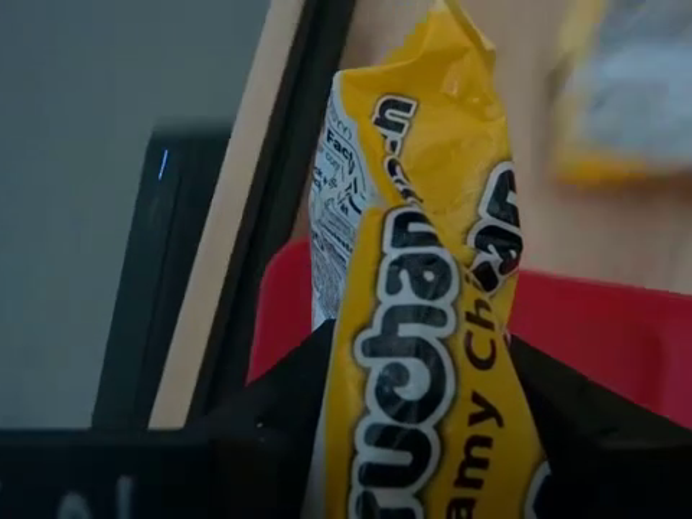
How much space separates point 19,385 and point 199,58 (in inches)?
32.88

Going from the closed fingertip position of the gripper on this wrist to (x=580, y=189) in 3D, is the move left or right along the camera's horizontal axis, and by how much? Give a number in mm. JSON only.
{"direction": "right", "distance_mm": 90}

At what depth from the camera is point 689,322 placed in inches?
7.66

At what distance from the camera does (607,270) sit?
20.2 centimetres

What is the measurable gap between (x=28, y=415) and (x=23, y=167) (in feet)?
1.823

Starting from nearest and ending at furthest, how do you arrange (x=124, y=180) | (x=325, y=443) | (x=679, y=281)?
1. (x=325, y=443)
2. (x=679, y=281)
3. (x=124, y=180)

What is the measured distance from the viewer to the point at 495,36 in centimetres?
21.3

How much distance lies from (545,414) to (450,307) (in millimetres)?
22

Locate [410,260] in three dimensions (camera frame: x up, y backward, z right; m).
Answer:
(0.000, -0.067, 0.009)

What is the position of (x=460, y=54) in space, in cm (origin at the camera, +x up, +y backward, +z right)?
(4.1, -9.1, 2.3)

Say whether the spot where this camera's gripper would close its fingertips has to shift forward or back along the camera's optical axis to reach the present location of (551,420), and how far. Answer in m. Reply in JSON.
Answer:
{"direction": "back", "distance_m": 0.043}

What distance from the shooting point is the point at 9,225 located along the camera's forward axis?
1090 mm

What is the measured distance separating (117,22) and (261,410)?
4.262 feet

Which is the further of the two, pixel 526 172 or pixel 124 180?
pixel 124 180

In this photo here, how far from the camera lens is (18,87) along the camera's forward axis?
3.656 ft

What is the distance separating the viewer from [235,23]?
1.090 metres

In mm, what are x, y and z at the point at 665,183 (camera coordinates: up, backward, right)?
(35, -204, 146)

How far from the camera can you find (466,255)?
0.253 ft

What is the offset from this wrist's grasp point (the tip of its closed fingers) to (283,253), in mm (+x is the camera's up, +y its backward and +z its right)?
(23, -91, -43)

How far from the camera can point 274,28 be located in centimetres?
21.1

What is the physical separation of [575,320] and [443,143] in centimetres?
14.9

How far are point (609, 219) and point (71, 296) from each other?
3.725 ft

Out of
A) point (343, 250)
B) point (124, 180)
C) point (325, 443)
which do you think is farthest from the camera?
point (124, 180)

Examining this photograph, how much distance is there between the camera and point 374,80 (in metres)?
0.091

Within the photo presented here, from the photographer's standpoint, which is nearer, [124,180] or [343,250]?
[343,250]

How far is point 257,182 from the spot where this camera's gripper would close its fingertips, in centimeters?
11.7

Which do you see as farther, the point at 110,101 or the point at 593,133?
the point at 110,101
